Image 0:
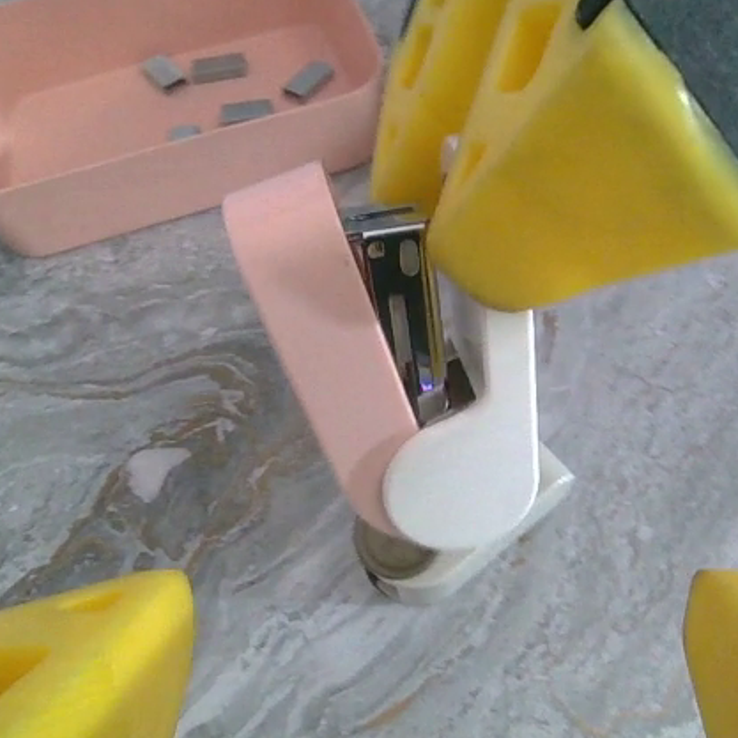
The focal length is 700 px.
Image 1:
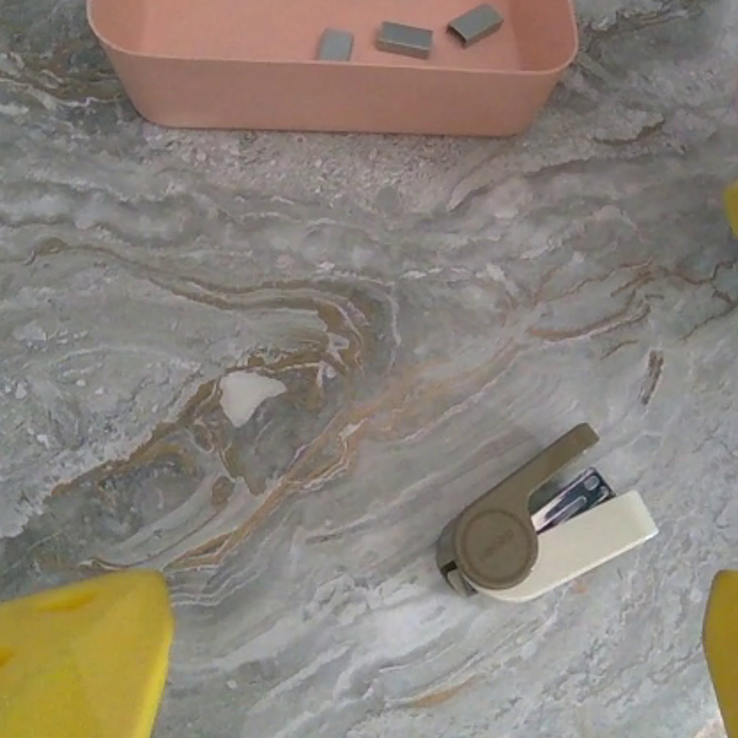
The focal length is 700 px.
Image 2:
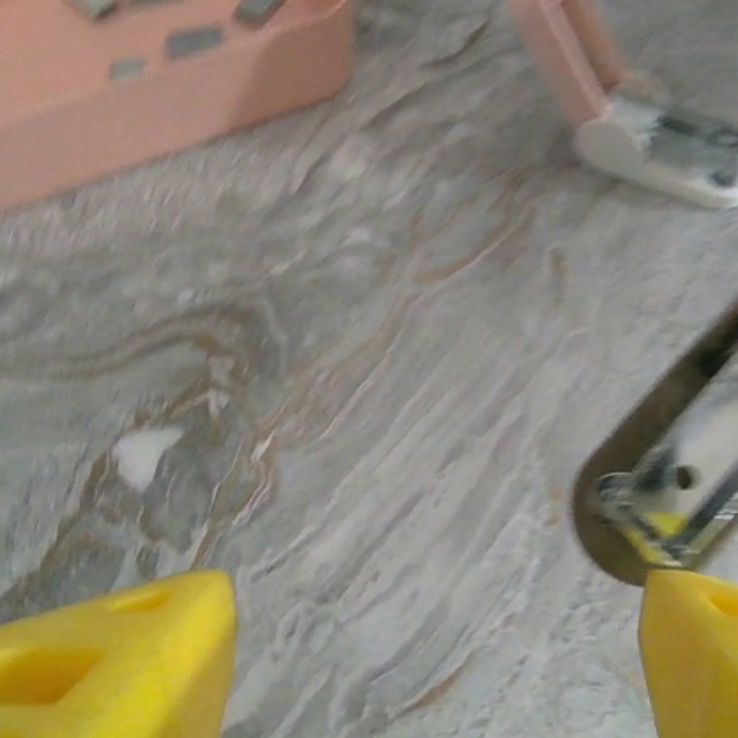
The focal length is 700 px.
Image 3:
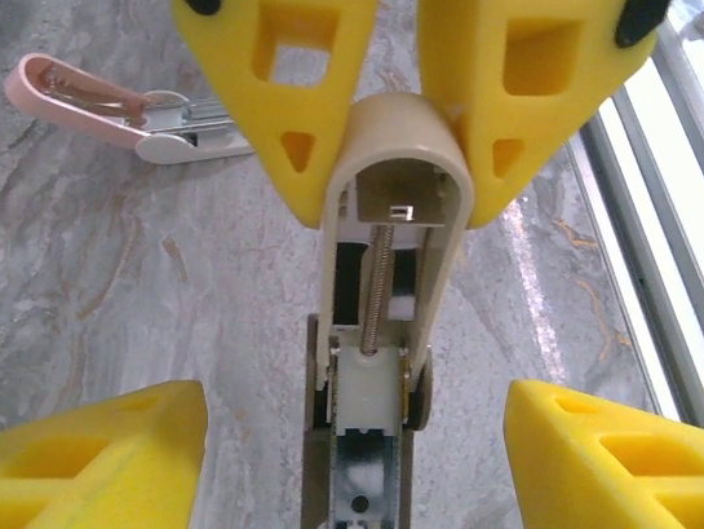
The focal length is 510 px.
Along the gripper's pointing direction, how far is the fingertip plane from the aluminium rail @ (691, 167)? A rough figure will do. 17 cm
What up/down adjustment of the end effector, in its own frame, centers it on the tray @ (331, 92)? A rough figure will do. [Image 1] 5 cm up
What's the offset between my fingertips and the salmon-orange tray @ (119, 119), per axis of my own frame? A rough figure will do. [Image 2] 11 cm left, 4 cm up and 18 cm forward
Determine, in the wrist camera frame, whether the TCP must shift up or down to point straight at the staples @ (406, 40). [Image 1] up
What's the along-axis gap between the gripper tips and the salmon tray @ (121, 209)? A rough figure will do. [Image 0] 21 cm
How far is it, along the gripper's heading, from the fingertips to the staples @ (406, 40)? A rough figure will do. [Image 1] 27 cm
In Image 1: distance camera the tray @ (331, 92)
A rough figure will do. 26 cm
